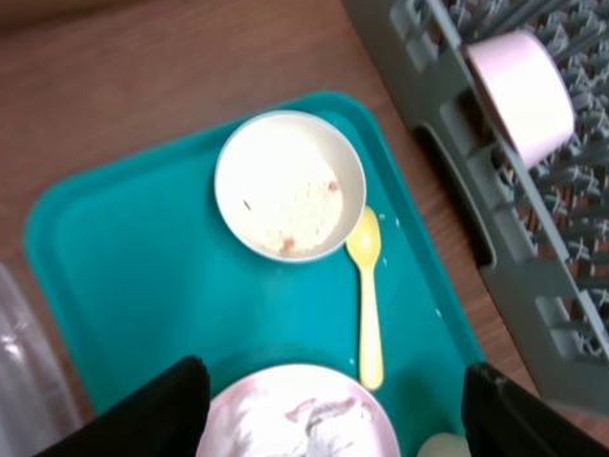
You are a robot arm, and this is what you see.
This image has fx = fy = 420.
(1) How far from the camera would you say the surface at (x=348, y=88) is?
1. 40.8 cm
2. 22.2 cm
Solution: 1
(2) What is the distance between the surface at (x=442, y=310) and the surface at (x=348, y=88), measured point to point?
1. 96.4 cm
2. 47.3 cm
3. 23.2 cm
Solution: 3
(3) How far off is the surface at (x=387, y=170) from whoever took this picture?
1. 39.0 cm
2. 55.2 cm
3. 27.6 cm
4. 78.1 cm
Solution: 1
(4) What's the distance between the surface at (x=211, y=273) and the surface at (x=334, y=374)?
1. 6.7 cm
2. 13.2 cm
Solution: 2
(5) What's the straight distance from the surface at (x=373, y=220) over to the surface at (x=124, y=13)?
1. 13.1 cm
2. 28.0 cm
3. 59.7 cm
4. 127.5 cm
Solution: 2
